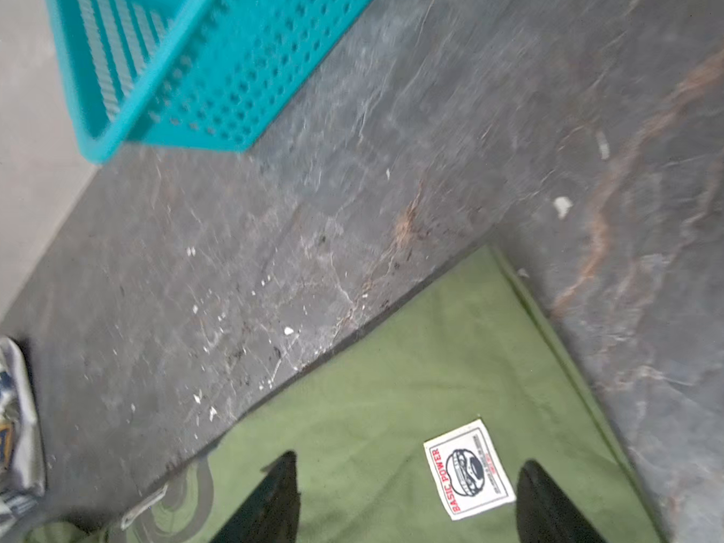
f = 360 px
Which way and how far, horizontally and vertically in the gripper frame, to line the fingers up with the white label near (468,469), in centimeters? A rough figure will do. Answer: 3 cm right / 10 cm down
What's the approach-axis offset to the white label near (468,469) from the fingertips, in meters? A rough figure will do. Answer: 0.07 m
